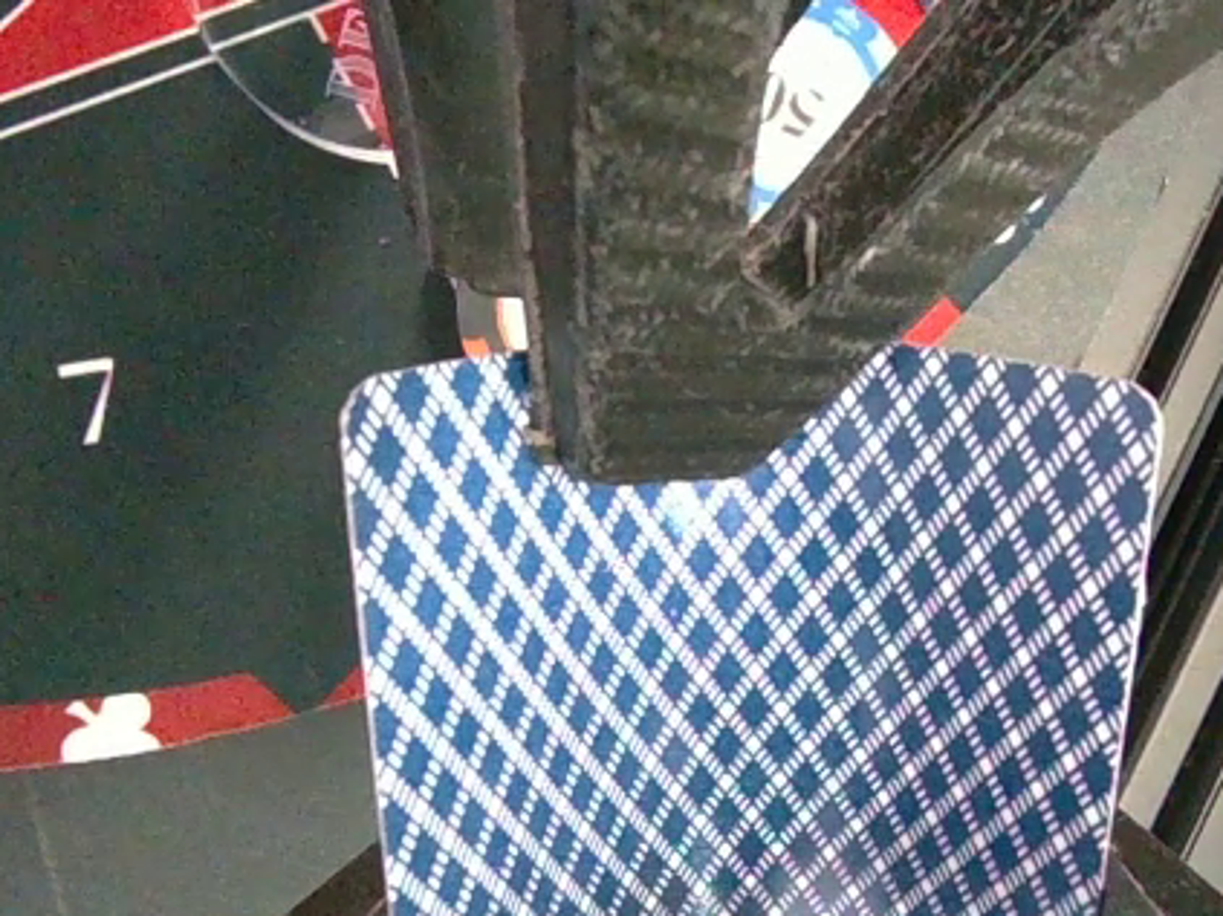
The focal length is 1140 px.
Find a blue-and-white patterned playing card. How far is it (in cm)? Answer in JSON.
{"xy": [747, 758], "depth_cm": 7.8}
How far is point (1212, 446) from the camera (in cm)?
22.1
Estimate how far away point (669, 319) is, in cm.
6.3
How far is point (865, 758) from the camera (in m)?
0.078
